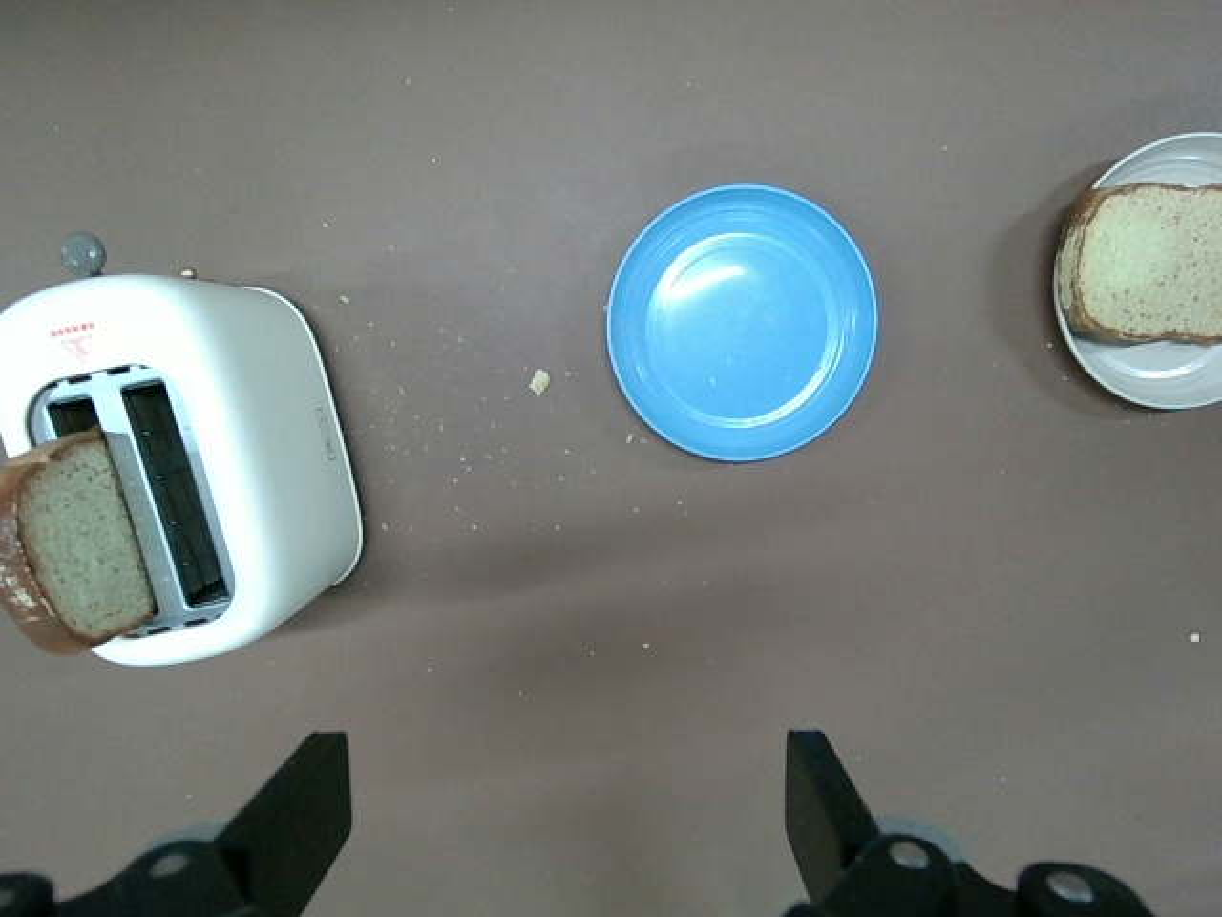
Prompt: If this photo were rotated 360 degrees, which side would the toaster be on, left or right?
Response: Left

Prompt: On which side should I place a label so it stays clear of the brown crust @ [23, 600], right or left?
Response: Right

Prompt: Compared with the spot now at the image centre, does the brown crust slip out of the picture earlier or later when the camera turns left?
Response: Later

